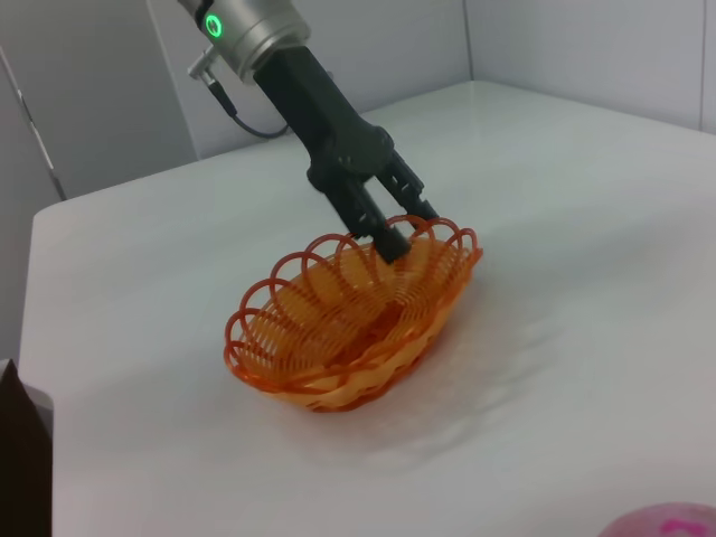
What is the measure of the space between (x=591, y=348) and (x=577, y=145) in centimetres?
33.1

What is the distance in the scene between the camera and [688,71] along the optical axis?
618mm

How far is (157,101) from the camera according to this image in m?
1.117

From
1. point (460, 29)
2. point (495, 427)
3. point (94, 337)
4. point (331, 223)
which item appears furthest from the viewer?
point (460, 29)

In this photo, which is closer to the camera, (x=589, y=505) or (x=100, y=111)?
(x=589, y=505)

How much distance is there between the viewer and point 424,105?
2.939ft

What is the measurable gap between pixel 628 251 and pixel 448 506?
241 millimetres

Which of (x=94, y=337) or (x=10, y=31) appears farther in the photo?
(x=10, y=31)

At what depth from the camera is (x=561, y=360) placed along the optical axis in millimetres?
365

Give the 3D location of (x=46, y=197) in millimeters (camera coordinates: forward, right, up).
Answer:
(1156, -539, 123)

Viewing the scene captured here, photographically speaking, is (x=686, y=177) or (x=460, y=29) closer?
(x=686, y=177)

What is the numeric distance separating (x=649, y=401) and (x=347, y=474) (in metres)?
0.147

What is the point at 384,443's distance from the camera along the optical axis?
334 mm

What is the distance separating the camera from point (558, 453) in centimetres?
30.6

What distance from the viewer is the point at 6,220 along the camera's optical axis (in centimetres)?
114.6

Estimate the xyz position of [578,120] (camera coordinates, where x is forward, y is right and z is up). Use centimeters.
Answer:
(71.5, 22.4, 15.7)

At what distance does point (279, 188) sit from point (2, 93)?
60.3cm

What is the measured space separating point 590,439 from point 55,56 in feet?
3.327

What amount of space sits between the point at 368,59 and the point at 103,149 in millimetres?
498

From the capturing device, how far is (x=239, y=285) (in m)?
0.521

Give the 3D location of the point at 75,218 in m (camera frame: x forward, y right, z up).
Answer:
(0.750, -0.318, 0.057)

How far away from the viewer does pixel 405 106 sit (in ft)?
2.983

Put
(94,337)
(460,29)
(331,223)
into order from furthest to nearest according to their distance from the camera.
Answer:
(460,29), (331,223), (94,337)
